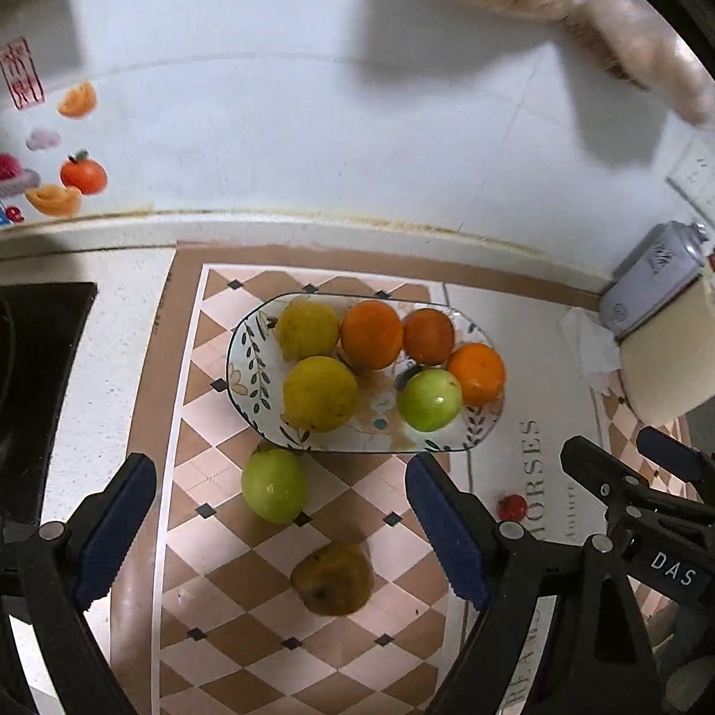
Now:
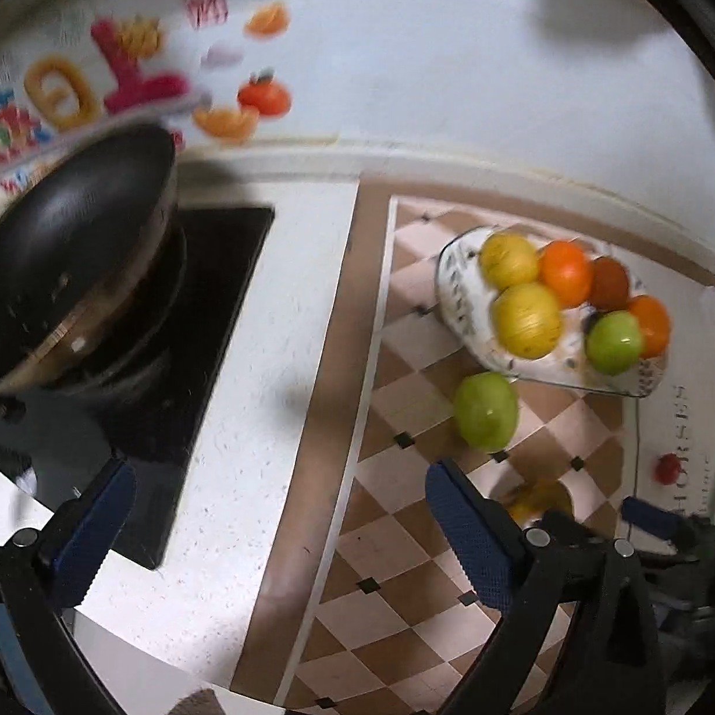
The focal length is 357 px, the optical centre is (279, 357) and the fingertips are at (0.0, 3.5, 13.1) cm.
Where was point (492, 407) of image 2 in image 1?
[273, 485]
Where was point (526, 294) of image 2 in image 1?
[311, 372]
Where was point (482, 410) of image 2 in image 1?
[263, 488]
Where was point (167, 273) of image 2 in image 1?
out of view
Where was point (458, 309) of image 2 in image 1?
[252, 383]
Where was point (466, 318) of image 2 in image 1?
[259, 393]
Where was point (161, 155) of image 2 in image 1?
out of view
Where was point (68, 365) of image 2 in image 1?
out of view
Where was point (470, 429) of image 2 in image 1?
[256, 504]
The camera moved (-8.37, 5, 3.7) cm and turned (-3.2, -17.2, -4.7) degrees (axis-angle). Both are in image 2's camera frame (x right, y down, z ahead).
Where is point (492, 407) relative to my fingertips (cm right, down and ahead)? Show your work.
Same point in image 1: (273, 485)
Lens distortion: too large to triangulate
Estimated depth ~ 21.1 cm
Right of the camera ~ 14.5 cm
Down from the camera ~ 3.4 cm
Offset = (right, down, depth) - fingertips = (14.5, 3.4, 21.1) - (0.0, 3.5, 13.1) = (14.5, -0.1, 8.0) cm
Between the fingers? no
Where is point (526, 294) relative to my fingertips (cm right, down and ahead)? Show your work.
Same point in image 1: (311, 372)
Lens distortion: too large to triangulate
Estimated depth ~ 21.9 cm
Right of the camera ~ 18.6 cm
Down from the camera ~ -4.7 cm
Offset = (right, down, depth) - fingertips = (18.6, -4.7, 21.9) - (0.0, 3.5, 13.1) = (18.6, -8.2, 8.8) cm
Between the fingers? no
